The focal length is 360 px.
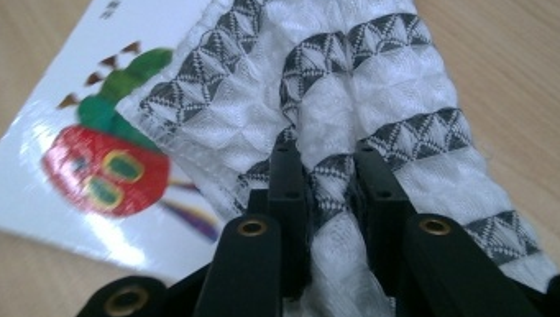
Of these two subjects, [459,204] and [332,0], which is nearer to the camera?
[459,204]

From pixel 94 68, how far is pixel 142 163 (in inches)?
1.97

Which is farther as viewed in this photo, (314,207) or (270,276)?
(314,207)

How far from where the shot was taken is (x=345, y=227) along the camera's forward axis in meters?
0.085

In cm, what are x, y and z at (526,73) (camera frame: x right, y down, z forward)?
(10.8, -3.8, 15.1)

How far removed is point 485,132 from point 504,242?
0.064 m

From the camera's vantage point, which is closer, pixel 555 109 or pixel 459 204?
pixel 459 204

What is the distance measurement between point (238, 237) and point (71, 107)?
110mm

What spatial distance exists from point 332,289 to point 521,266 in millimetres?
49

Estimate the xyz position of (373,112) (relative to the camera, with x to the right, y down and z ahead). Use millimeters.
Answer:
(30, -15, 114)

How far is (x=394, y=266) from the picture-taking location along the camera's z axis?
7.9cm

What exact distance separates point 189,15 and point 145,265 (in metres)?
0.108

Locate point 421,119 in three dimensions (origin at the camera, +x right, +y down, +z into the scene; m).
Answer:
(0.044, -0.012, 0.109)

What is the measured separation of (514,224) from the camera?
9.2cm

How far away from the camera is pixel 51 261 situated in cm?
11.9

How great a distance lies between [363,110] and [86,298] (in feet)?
0.348

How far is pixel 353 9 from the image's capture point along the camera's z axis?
0.136m

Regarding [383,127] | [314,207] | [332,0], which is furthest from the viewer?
[332,0]

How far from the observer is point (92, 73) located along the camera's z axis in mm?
148

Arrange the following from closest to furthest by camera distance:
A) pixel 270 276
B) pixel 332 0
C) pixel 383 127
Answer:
pixel 270 276 < pixel 383 127 < pixel 332 0

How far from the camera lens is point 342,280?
0.080 m

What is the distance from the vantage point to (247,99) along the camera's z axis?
118mm

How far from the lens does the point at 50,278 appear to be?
0.117 metres
